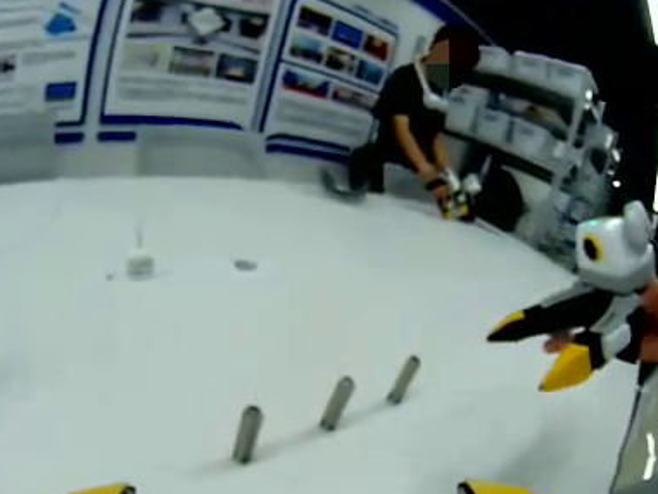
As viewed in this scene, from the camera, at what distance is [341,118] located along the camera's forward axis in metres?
2.636

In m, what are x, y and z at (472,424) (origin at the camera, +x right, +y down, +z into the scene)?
(0.169, 0.191, 0.359)

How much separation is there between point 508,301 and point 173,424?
76.7 centimetres

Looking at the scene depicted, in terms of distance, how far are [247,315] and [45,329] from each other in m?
0.246

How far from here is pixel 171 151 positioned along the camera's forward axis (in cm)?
99.5

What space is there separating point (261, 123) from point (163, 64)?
29.88 inches

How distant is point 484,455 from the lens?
1.037 ft

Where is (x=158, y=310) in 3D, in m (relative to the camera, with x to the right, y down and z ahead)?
(-0.202, 0.070, 0.396)

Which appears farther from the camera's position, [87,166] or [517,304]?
[87,166]

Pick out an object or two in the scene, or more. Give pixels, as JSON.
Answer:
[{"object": "wall posters", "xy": [45, 25]}]

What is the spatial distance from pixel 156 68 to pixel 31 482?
210.3cm

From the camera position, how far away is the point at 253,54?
203.1 cm

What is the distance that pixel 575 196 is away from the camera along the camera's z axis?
2.856m

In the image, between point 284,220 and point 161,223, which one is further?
point 284,220

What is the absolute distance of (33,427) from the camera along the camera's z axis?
195 mm

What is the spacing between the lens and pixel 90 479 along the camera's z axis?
0.592 feet

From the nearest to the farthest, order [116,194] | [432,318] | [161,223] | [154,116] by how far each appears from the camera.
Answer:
[432,318] → [161,223] → [116,194] → [154,116]

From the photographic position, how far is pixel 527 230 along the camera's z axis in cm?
231.2
